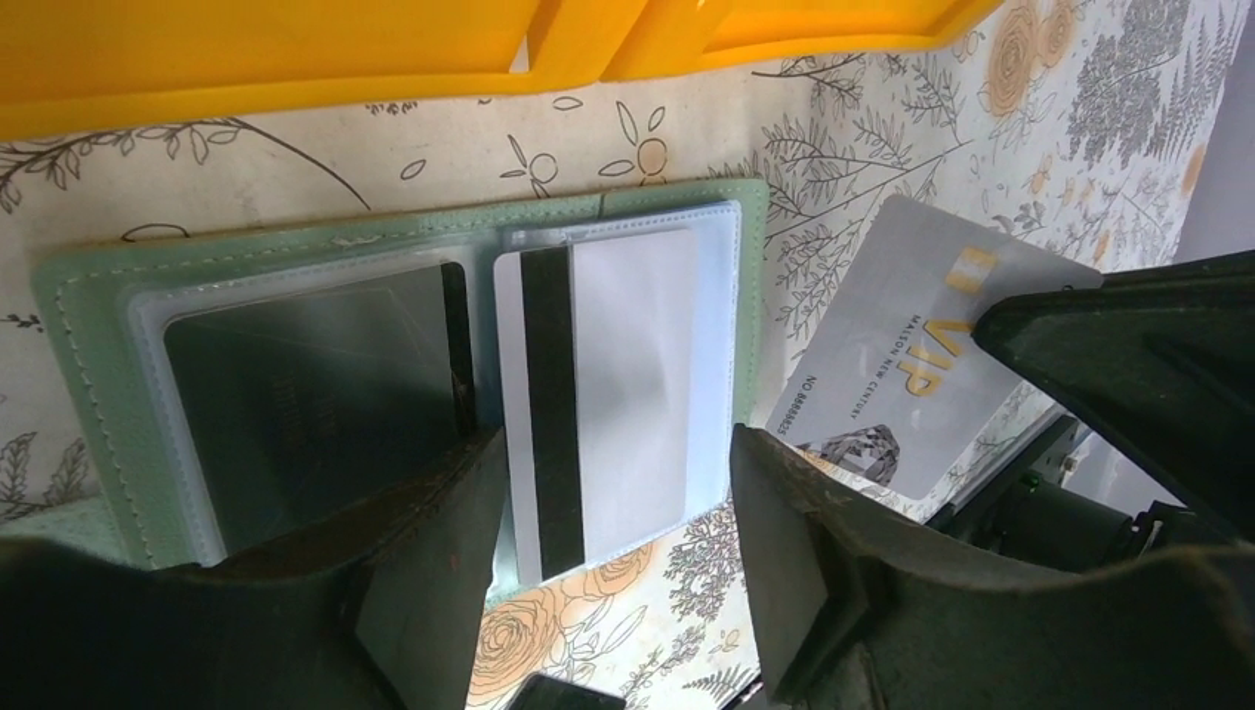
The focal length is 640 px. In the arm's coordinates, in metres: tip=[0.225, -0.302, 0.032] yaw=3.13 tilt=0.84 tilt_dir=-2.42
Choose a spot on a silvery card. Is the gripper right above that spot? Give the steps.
Silvery card: pixel (896, 391)
Where the gripper would land: (590, 424)
Offset right in the image ≈ 0.080 m
Offset up in the image ≈ -0.001 m
Image right, in the arm's axes = (cos(yaw), sin(yaw)) = (cos(3.13), sin(3.13)) = (-1.000, 0.012)
Image up, in the arm's axes = (-sin(yaw), cos(yaw)) = (-0.012, -1.000)
Move = offset right * image right + offset up * image up = 0.080 * (-1.000, 0.012) + (-0.001) * (-0.012, -1.000) = (-0.080, 0.002) m
New position = tip + move = (0.225, -0.302) + (-0.080, 0.002) = (0.145, -0.300) m
Length of the move = sqrt((-0.080)^2 + 0.002^2) = 0.080 m
Lined up (within 0.02 m)? 0.080 >= 0.02, so no
